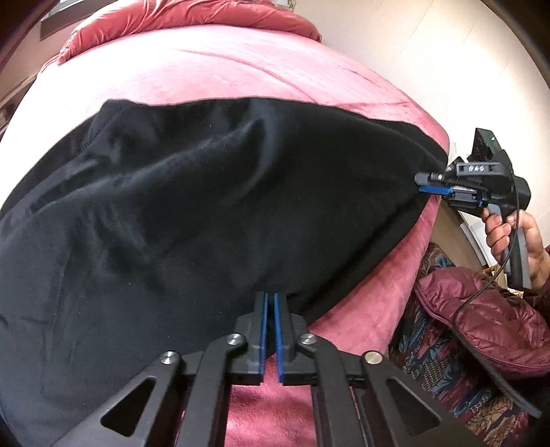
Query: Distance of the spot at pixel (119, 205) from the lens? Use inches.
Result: 4.6 inches
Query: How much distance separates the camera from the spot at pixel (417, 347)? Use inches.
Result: 7.8 inches
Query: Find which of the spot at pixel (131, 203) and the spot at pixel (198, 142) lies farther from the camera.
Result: the spot at pixel (198, 142)
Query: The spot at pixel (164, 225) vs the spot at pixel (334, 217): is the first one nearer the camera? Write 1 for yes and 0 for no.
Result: 1
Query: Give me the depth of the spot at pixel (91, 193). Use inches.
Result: 4.4 inches
